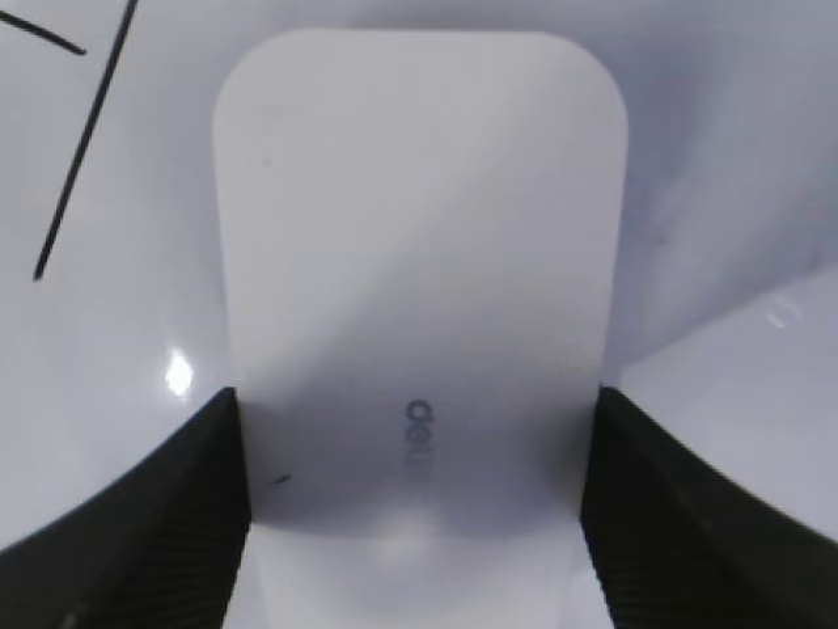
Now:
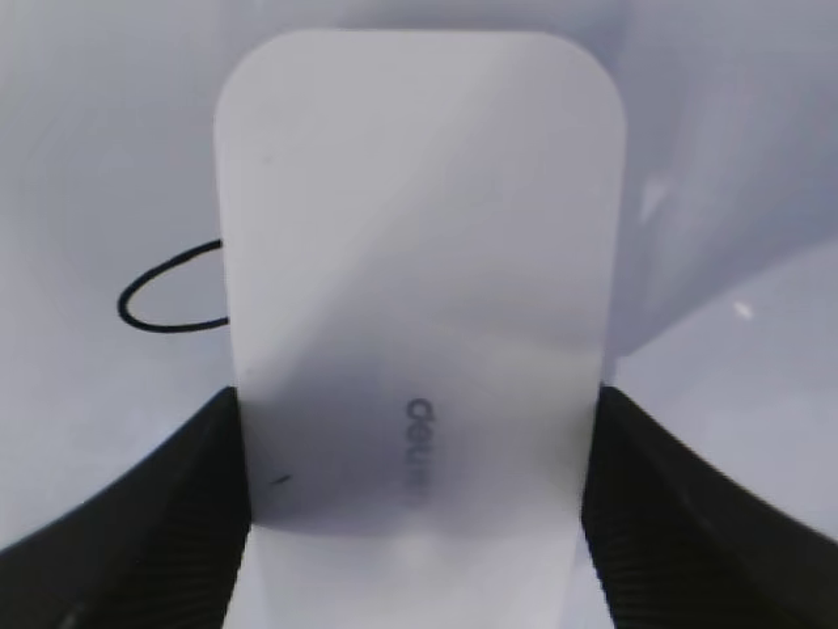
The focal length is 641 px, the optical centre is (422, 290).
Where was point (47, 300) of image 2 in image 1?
[144, 273]
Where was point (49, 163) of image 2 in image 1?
[159, 135]
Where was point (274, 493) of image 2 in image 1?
moved
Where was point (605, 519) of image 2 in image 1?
on the gripper
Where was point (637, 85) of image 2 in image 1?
[759, 80]
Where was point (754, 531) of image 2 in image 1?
on the gripper
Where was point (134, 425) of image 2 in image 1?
hidden
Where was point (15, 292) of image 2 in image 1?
[112, 264]
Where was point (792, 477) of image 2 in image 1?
out of view
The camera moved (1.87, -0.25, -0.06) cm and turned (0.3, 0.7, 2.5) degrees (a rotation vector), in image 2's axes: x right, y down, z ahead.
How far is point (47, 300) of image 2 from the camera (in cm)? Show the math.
Match in image 1: (144, 273)
Lens distortion: small
Corrected for the turn = (144, 273) rotated by (-0.3, -0.7, -2.5) degrees = (134, 289)
Disparity in x = 134 - 47 = 87 px
Pixels from centre = 134 - 422 = -288 px
Depth = (focal length × move right - pixels from centre × move ahead) / disparity = (641 × 1.87 - (-288) × (-0.06)) / 87 = (1198.67 - 17.28) / 87 = 1181.39 / 87 = 13.6 cm
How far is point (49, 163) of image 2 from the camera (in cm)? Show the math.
Match in image 1: (159, 135)
Lens distortion: small
Corrected for the turn = (159, 135) rotated by (-0.3, -0.7, -2.5) degrees = (144, 150)
Disparity in x = 144 - 49 = 95 px
Pixels from centre = 144 - 422 = -278 px
Depth = (focal length × move right - pixels from centre × move ahead) / disparity = (641 × 1.87 - (-278) × (-0.06)) / 95 = (1198.67 - 16.68) / 95 = 1181.99 / 95 = 12.4 cm
